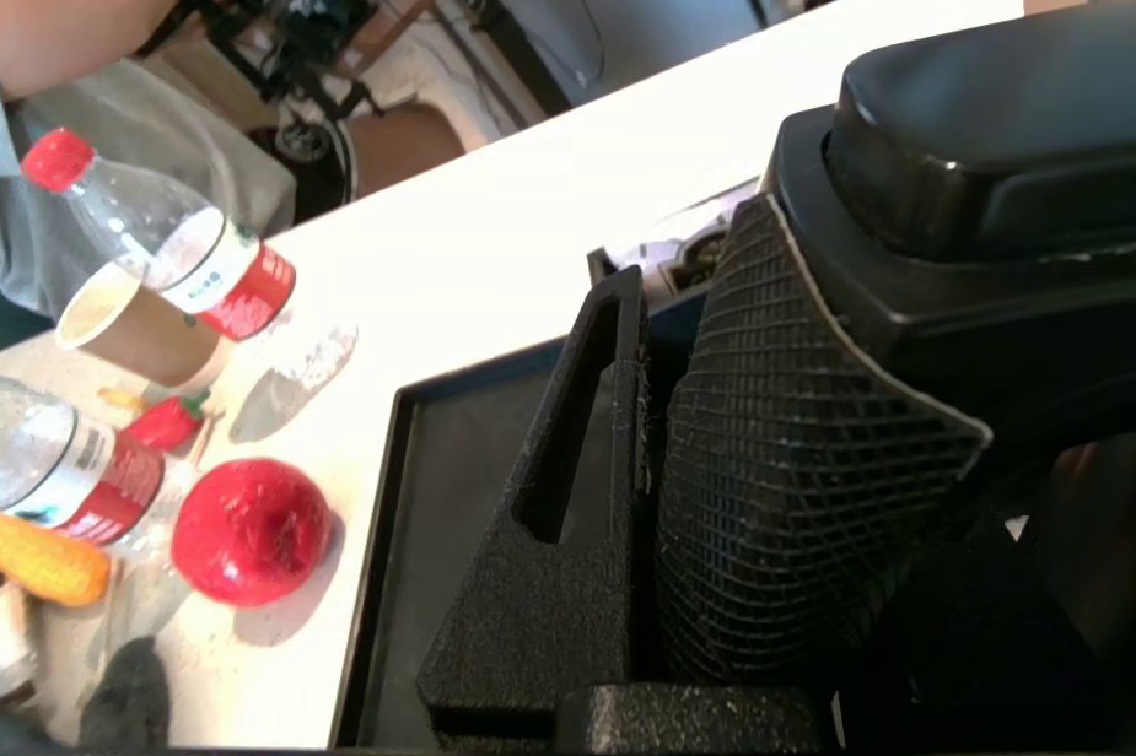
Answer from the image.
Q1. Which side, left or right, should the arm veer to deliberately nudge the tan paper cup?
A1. left

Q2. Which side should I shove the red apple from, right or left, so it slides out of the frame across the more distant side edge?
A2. left

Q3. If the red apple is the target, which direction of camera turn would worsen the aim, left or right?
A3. right

